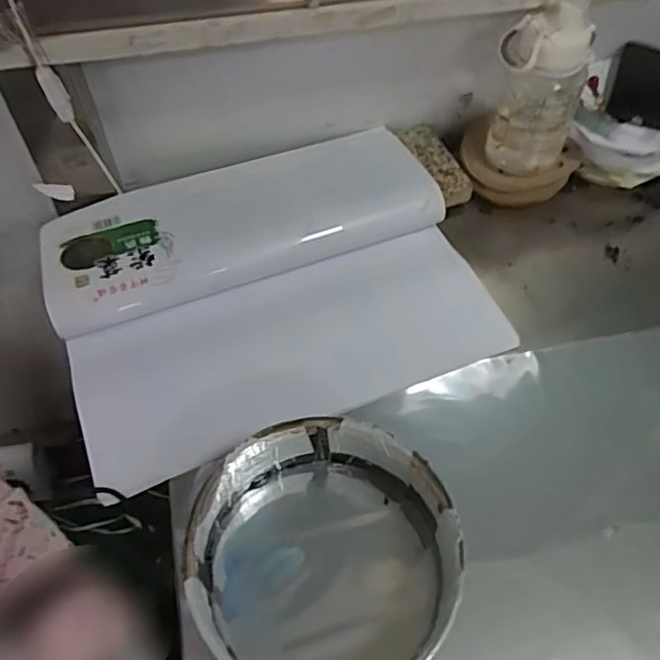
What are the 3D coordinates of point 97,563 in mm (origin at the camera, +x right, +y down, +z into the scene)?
(-150, 150, 393)

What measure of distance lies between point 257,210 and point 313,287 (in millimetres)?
109

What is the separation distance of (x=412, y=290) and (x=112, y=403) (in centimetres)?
34.7

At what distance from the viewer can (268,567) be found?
61.9 centimetres

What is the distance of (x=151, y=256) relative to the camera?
0.653 m

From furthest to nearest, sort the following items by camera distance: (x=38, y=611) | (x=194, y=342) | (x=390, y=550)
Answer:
(x=194, y=342)
(x=390, y=550)
(x=38, y=611)

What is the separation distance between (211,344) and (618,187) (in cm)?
56.2

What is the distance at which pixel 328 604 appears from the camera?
0.591 m

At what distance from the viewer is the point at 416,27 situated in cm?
64.0

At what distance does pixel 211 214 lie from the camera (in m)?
0.694

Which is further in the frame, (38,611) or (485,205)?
(485,205)

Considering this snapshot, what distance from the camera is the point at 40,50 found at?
0.571 meters

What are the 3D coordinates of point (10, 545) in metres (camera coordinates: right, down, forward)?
(-0.206, 0.139, 0.393)

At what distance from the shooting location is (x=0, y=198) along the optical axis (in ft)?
2.284

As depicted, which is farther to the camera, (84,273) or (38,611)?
(84,273)

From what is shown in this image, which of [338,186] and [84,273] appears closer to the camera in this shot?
[84,273]

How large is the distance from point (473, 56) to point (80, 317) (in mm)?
553

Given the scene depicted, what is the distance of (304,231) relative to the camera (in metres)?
0.695

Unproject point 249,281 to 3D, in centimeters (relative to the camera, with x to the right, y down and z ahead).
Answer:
(-9.1, -5.5, 69.0)

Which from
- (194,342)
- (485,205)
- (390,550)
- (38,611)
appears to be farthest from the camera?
(485,205)

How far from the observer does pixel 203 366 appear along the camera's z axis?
0.665 m

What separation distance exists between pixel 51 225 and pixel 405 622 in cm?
57.3

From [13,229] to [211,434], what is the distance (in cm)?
35.7
